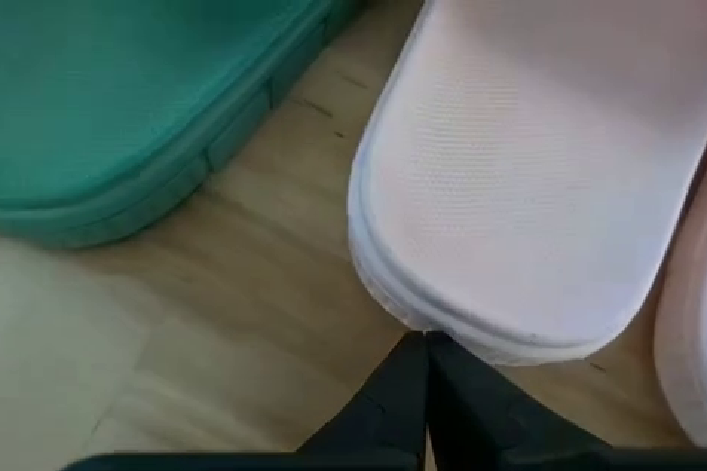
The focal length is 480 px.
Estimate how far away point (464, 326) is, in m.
0.10
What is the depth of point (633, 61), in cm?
12.5
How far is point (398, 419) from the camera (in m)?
0.07
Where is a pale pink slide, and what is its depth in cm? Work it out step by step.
Location: (551, 101)
Edge pixels: (399, 58), (682, 203)
Size in the image = sqrt((682 - 399)**2 + (203 - 58)**2) = 318 px
Actual size ~ 7.7 cm
Depth = focal length * actual size / size in the image = 480 * 7.7 / 318 = 11.6 cm
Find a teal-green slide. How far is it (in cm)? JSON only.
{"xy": [83, 101], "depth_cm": 10.9}
